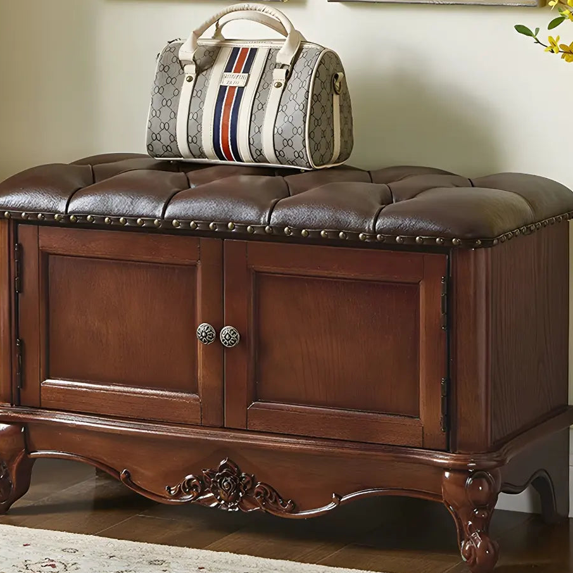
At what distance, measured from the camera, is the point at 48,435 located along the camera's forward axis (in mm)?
4803

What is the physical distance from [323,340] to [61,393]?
66 centimetres

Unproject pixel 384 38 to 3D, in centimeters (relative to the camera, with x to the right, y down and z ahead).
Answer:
(21, -53, 502)

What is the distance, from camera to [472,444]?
4189mm

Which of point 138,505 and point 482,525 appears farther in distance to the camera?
point 138,505

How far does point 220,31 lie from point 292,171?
391mm

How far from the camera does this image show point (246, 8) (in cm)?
489

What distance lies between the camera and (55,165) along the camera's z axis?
4.82 metres

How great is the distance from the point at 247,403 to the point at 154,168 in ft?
2.06

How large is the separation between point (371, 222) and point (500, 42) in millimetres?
850

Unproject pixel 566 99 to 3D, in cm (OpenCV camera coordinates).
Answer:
(57, -38, 478)

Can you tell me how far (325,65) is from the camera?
4647 millimetres

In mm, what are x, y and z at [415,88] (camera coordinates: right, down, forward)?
(275, -424, 5000)

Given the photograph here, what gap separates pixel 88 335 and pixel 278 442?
0.50 m

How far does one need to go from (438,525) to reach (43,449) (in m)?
0.83

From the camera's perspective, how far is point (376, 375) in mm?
4306

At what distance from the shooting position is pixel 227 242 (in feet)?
14.4

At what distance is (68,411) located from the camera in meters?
4.74

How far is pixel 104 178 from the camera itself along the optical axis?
15.6 feet
